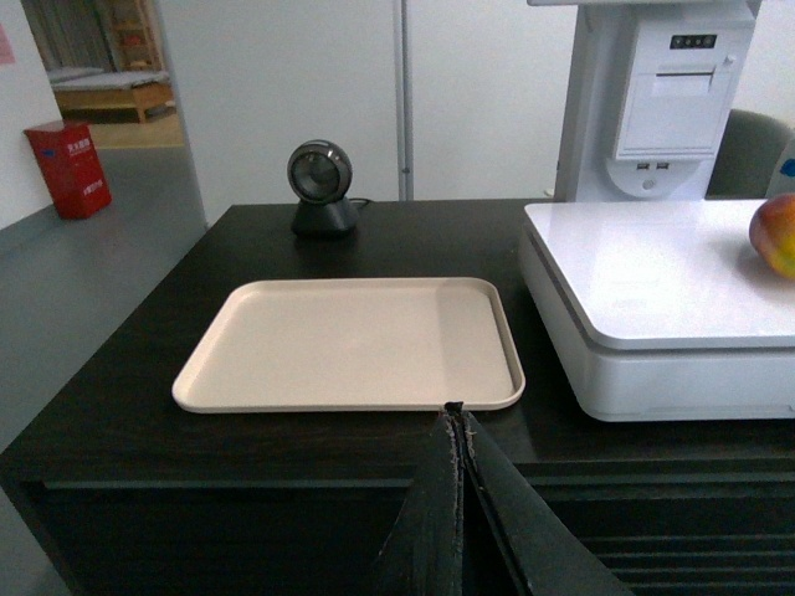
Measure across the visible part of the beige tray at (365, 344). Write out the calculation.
Physical size ≈ 30.5 cm
Edge pixels: (197, 347), (512, 342)
Size in the image = √((512 − 197)² + (347 − 342)²) = 315 px
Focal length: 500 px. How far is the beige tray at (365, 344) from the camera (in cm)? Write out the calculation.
Distance from the camera = focal length × physical size ÷ size in the image = 500 × 30.5 ÷ 315 = 48.4 cm
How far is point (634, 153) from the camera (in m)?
0.589
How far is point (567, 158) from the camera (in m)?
0.666
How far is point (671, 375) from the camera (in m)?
0.355
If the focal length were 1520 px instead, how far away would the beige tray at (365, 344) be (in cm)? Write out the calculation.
Distance from the camera = focal length × physical size ÷ size in the image = 1520 × 30.5 ÷ 315 = 147.2 cm
